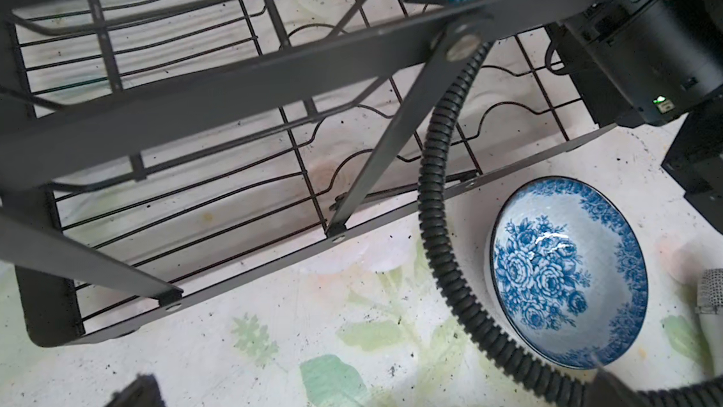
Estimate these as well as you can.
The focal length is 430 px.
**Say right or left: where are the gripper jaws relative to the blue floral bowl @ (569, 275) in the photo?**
left

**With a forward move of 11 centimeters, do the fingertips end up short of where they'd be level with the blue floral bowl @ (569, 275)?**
yes

